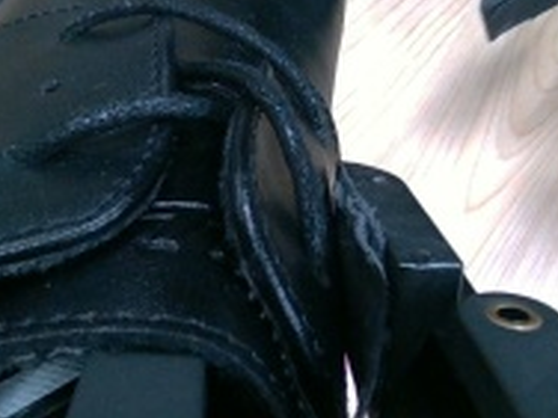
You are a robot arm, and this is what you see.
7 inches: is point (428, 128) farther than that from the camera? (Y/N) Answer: Y.
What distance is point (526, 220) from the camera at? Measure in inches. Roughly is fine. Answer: 10 inches.
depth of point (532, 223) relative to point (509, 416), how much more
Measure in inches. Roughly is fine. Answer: 7 inches.
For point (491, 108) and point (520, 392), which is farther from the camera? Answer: Point (491, 108).
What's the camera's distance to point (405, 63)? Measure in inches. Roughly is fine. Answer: 10 inches.
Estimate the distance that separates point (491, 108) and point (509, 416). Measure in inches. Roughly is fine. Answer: 9 inches.
